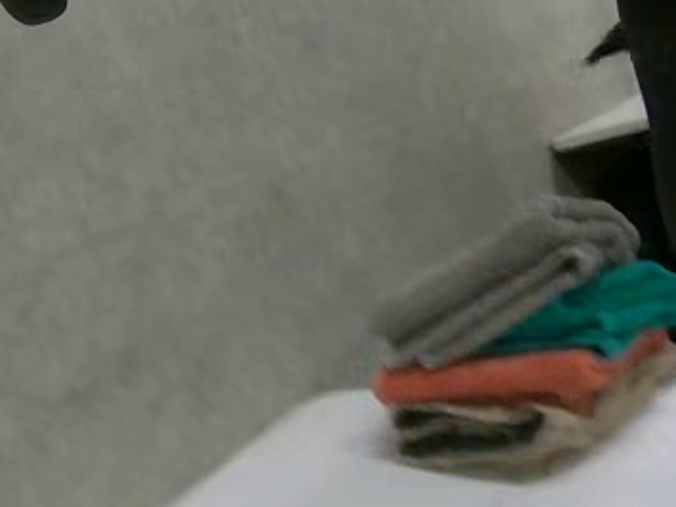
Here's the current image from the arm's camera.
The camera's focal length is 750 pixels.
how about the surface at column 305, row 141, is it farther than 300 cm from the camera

No

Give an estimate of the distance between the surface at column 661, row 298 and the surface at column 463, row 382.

About 18.0 cm

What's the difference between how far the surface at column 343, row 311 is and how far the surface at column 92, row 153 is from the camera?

About 28.3 cm

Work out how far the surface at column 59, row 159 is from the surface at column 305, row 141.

About 40.1 cm

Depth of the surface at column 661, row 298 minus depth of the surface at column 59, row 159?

About -15.3 cm

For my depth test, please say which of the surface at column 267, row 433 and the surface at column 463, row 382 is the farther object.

The surface at column 267, row 433

